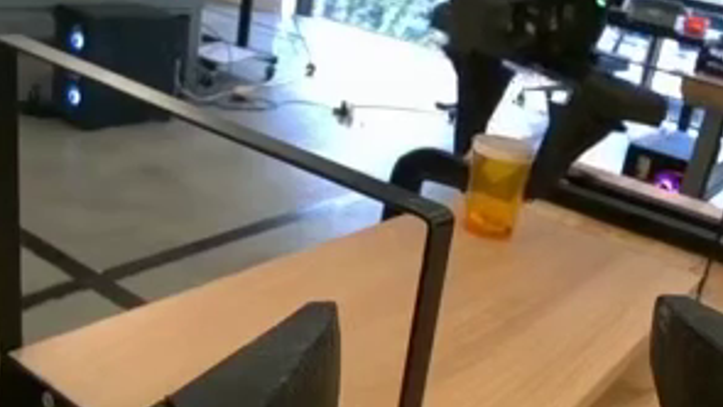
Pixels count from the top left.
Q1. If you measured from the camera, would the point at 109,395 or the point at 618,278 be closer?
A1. the point at 109,395

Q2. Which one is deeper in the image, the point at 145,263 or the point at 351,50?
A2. the point at 351,50

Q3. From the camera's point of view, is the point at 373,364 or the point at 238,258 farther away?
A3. the point at 238,258

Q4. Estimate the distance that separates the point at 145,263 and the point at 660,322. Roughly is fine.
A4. approximately 2.38 metres

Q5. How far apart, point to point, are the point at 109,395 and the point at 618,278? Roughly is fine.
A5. approximately 0.34 metres

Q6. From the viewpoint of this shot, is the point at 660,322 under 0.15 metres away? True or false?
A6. true

